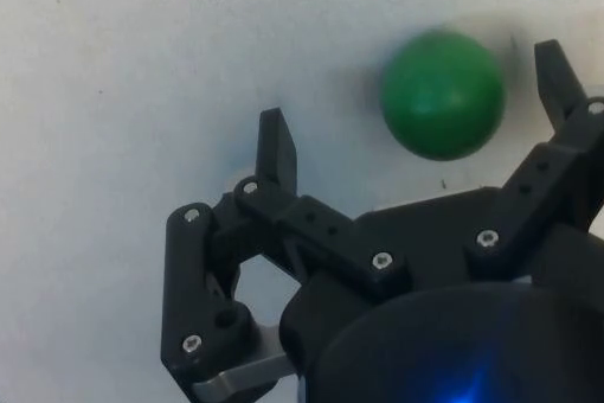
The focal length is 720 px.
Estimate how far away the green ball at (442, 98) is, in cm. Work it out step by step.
Real span: about 4.3 cm
Opposite edges: (442, 31), (442, 159)
Span in pixels = 159 - 31 = 128 px
Distance = focal length * real span / span in pixels = 720 * 4.3 / 128 = 24.2 cm
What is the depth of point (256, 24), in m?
0.260
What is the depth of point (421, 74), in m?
0.232
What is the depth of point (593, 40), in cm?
25.5
